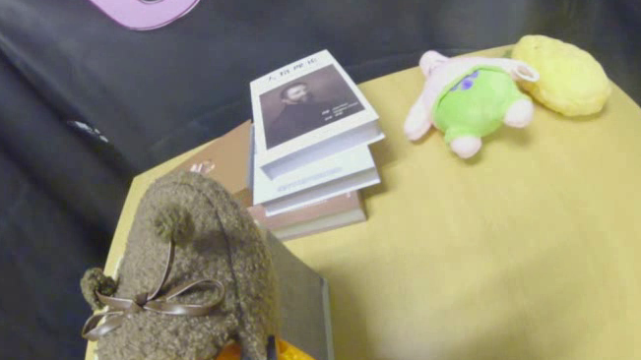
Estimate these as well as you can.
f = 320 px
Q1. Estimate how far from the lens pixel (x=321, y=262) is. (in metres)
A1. Somewhere near 0.414 m.

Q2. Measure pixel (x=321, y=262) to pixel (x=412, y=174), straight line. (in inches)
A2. 7.5 in

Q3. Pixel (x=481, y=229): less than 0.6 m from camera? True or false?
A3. true

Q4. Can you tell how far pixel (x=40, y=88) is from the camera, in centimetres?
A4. About 66.7 cm from the camera.

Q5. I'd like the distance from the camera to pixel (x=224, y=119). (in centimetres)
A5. Roughly 90.0 cm.

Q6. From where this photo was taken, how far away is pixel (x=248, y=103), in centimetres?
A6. 86.5 cm from the camera.

